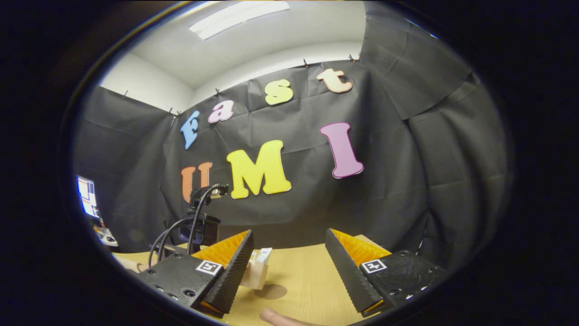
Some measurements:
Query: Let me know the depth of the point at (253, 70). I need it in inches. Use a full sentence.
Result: The camera is separated from the point at (253, 70) by 71.7 in.
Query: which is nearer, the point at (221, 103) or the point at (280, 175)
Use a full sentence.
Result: Between the point at (221, 103) and the point at (280, 175), the one more in the foreground is the point at (280, 175).
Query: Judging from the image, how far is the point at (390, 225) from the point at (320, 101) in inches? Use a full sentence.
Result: Between the point at (390, 225) and the point at (320, 101), the distance is 34.4 in.
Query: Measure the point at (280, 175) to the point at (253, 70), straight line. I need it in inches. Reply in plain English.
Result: Straight-line distance, the point at (280, 175) to the point at (253, 70): 87.7 in.
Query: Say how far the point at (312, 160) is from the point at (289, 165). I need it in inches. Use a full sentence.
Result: A straight line from the point at (312, 160) to the point at (289, 165) would be 4.8 in long.
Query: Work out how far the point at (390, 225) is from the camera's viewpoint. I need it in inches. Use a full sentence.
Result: Judging by eye, the point at (390, 225) is 20.2 in from the camera.
